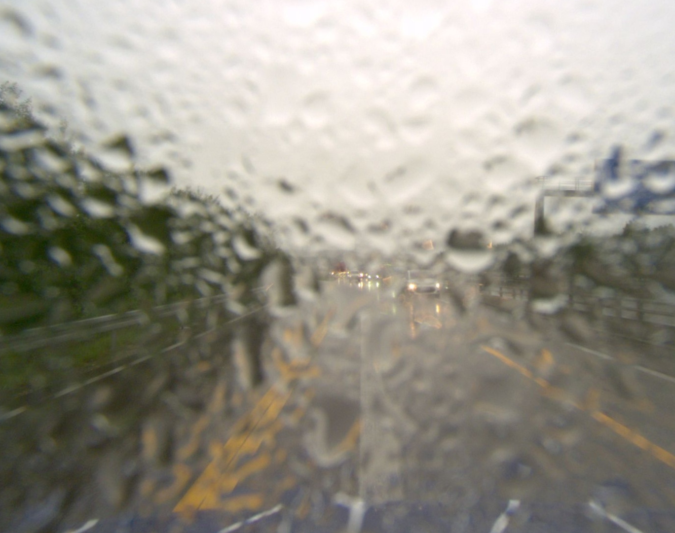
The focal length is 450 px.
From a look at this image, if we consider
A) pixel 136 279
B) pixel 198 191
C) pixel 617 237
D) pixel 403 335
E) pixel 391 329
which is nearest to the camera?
pixel 403 335

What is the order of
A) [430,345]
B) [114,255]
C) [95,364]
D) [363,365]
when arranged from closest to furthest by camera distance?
[363,365], [95,364], [430,345], [114,255]

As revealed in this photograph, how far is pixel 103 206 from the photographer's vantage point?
658 inches

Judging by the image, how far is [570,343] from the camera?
37.2ft

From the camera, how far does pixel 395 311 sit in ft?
62.7

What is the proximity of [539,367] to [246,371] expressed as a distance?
5104 mm

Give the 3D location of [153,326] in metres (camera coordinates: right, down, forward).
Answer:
(-5.00, 1.66, 12.58)

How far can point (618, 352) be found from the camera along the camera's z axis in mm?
8868

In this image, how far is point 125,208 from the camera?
19077 millimetres

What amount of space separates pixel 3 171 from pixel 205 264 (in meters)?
15.0

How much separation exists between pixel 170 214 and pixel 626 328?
2030 cm

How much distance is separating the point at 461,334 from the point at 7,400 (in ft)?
31.5

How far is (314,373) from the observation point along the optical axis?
7471 millimetres

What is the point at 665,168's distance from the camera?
110 feet

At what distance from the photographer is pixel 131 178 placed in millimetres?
21568

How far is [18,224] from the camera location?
1349 cm

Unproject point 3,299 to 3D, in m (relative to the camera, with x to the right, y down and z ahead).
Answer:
(-8.54, 0.86, 12.08)

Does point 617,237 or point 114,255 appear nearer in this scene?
point 114,255

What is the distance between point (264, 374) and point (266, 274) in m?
49.3

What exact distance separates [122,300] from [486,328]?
13.5 meters

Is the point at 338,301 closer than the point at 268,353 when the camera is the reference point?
No

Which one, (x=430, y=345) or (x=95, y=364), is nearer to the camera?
(x=95, y=364)

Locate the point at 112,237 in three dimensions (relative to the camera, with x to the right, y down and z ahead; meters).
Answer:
(-9.06, -1.13, 18.82)
